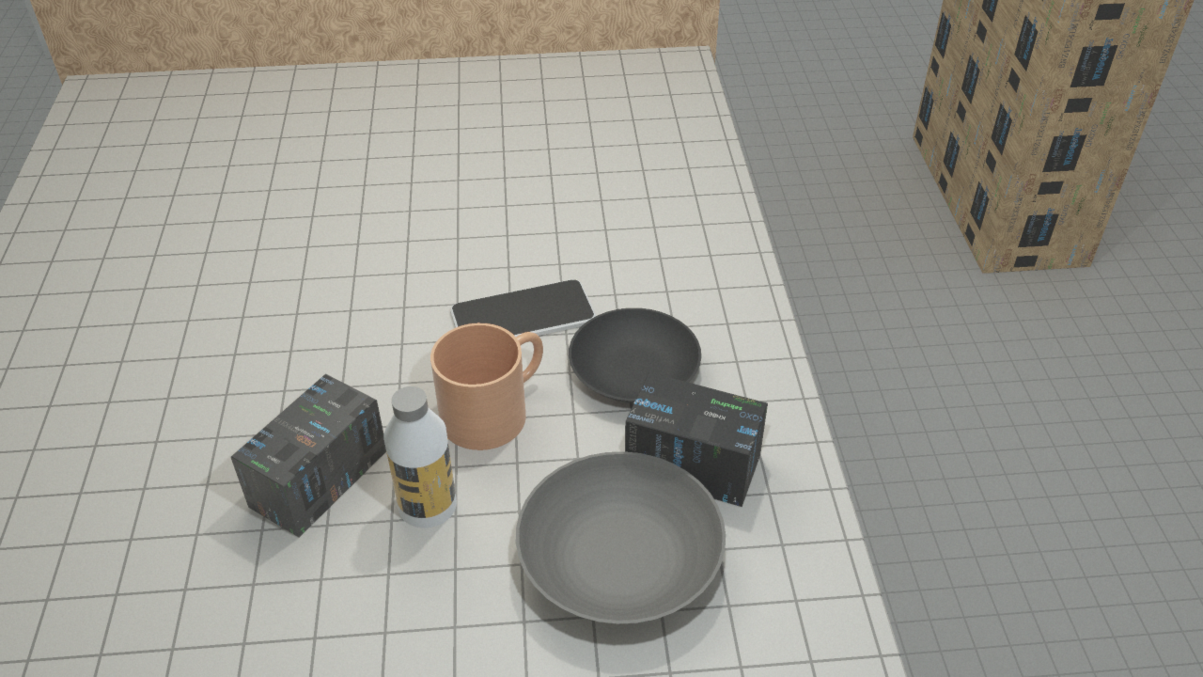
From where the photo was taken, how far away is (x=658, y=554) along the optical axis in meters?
1.02

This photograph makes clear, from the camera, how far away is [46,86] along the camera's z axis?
3.09 m

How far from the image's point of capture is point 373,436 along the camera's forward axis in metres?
1.08

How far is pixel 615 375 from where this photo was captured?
1180 millimetres

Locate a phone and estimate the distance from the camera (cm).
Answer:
[529,308], 124.9 cm

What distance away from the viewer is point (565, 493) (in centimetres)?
104.3

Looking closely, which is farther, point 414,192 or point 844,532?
point 414,192

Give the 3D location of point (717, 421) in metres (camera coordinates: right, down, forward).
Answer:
(0.107, 0.077, 1.035)

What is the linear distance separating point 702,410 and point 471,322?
0.32 meters

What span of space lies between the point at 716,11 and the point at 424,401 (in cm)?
92.9

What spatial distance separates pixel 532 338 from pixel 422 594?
0.906 ft

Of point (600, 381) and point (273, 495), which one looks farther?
point (600, 381)

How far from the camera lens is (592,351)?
1.20 metres

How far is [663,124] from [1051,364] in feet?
3.90

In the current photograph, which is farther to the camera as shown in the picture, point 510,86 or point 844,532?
point 510,86

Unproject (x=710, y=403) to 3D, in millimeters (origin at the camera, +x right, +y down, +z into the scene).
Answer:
(102, 61, 1051)

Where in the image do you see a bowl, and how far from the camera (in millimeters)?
(620,537), 1030 millimeters

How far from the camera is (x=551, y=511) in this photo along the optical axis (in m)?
1.03

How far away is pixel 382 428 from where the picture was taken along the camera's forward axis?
1.09 metres
